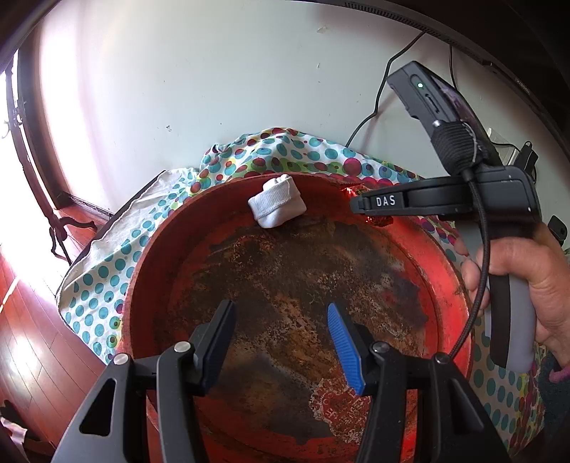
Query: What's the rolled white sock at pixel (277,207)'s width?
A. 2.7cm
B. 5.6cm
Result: B
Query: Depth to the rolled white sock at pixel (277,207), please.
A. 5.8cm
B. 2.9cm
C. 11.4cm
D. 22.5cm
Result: D
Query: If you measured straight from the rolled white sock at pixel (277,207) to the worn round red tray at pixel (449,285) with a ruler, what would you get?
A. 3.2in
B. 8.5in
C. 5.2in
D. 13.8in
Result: B
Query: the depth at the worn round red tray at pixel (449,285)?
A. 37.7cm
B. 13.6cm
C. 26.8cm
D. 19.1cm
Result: D
